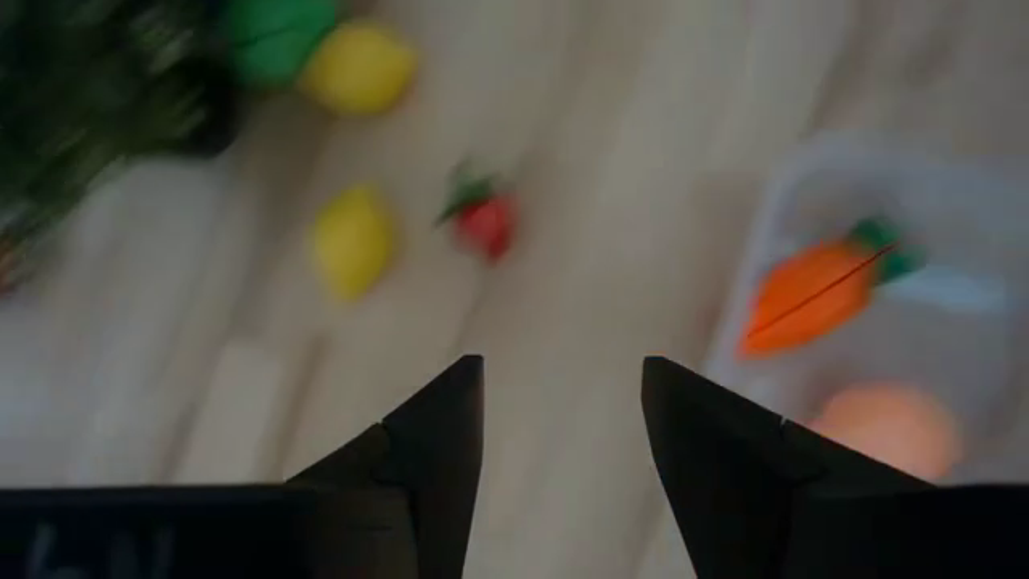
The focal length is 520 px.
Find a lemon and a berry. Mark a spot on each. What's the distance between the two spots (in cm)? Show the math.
Lemon: at (349, 242), depth ≈ 26.9 cm
Berry: at (481, 224), depth ≈ 27.3 cm
Difference across the image ≈ 6.9 cm
Depth difference = 27.3 - 26.9 = 0.4 cm
Distance = √(difference across the image² + depth difference²) = √(6.9² + 0.4²) = 6.9 cm
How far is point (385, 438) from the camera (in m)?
0.070
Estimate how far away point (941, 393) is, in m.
0.271
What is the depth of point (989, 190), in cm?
26.6
